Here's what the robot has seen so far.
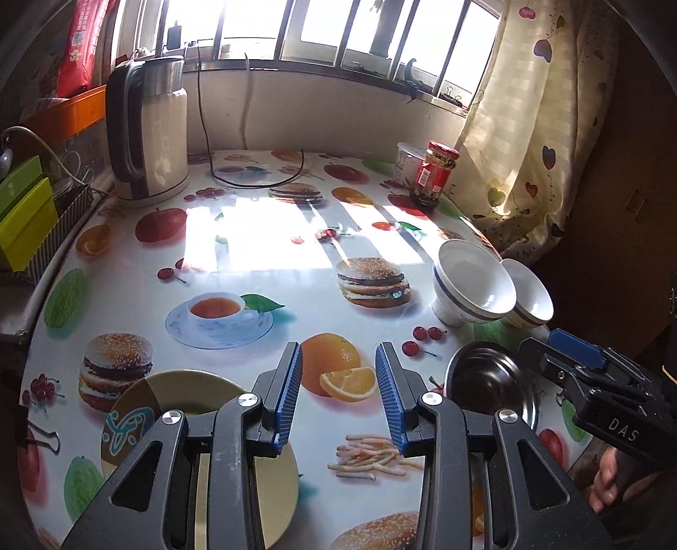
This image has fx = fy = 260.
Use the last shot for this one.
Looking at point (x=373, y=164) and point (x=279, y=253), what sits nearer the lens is point (x=279, y=253).
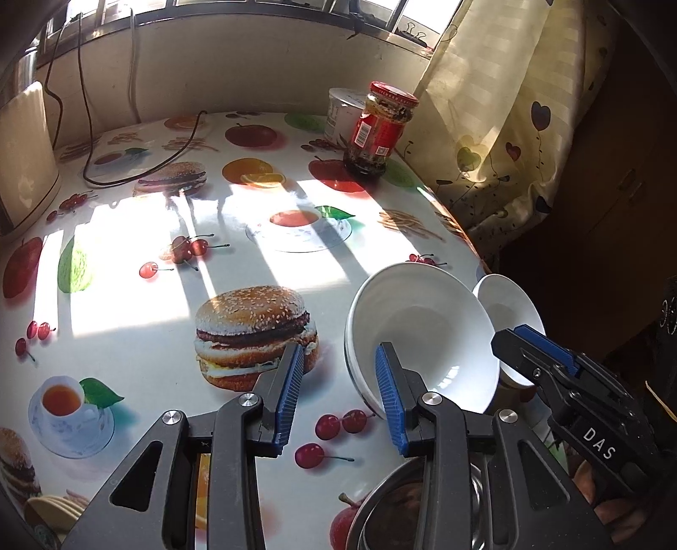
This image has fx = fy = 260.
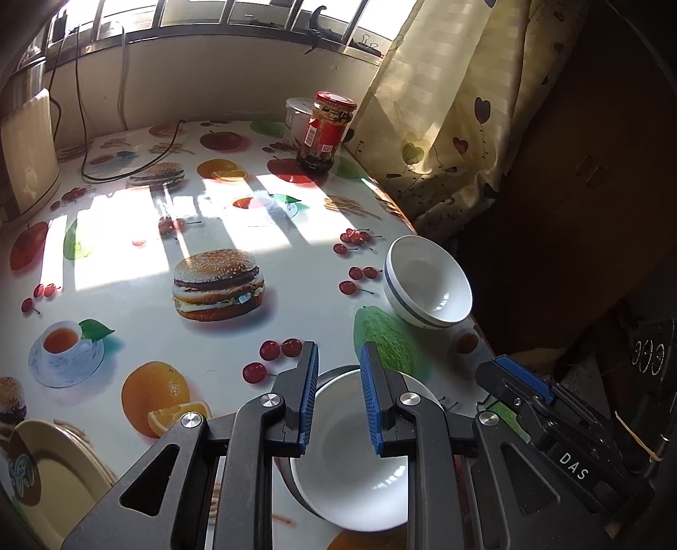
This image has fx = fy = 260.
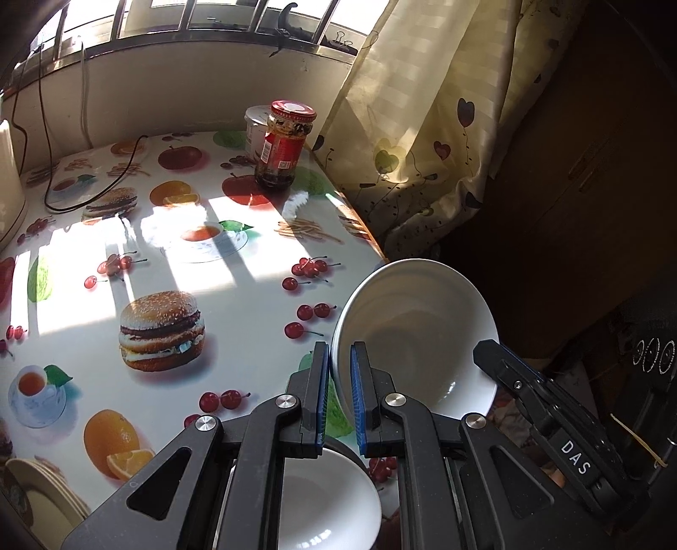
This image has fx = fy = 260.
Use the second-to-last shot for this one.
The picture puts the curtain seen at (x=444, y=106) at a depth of 405 mm.
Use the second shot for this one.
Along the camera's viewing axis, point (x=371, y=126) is 280 mm out.
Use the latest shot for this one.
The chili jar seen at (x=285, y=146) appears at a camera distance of 317 mm.
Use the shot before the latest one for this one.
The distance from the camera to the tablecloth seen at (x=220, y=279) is 240 mm.
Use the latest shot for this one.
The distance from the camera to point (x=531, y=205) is 657 mm.
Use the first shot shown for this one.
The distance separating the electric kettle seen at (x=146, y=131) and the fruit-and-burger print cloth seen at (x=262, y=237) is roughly 243 mm.
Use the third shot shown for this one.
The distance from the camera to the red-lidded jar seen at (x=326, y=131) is 348 mm.
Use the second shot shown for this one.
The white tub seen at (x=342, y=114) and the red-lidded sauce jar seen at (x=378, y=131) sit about 83 mm from each other.
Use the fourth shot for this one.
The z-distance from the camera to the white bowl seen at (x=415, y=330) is 159 mm.
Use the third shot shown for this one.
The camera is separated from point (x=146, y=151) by 311 mm.
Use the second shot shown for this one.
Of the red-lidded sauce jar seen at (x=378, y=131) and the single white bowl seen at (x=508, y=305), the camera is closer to the single white bowl.
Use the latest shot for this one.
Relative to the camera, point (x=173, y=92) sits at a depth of 320 mm.
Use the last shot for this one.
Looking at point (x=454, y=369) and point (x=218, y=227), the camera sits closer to point (x=454, y=369).
